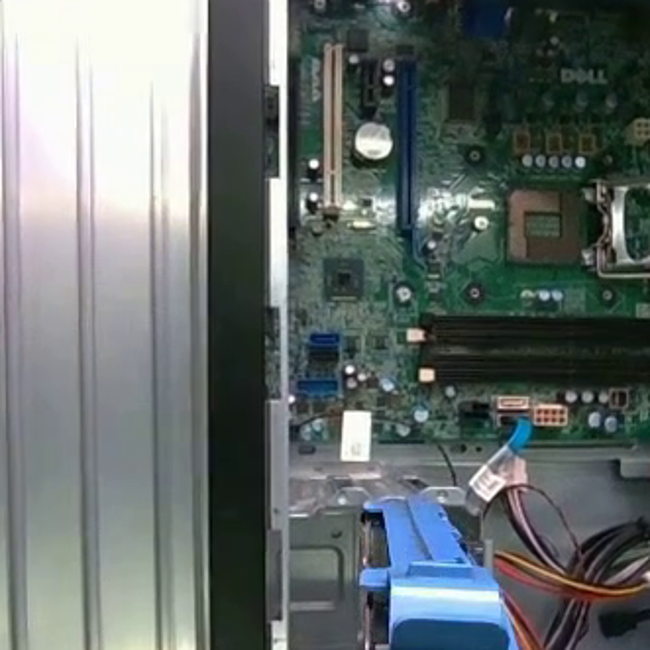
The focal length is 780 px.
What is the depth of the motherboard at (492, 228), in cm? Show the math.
Physical size ≈ 22.4 cm
Edge pixels: (491, 436), (494, 31)
Size in the image = √((494 − 491)² + (436 − 31)²) = 405 px
Distance from the camera = focal length × physical size / size in the image = 780 × 22.4 / 405 = 43.1 cm
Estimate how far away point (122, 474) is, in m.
0.433
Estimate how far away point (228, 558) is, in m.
0.263
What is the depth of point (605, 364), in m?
0.431
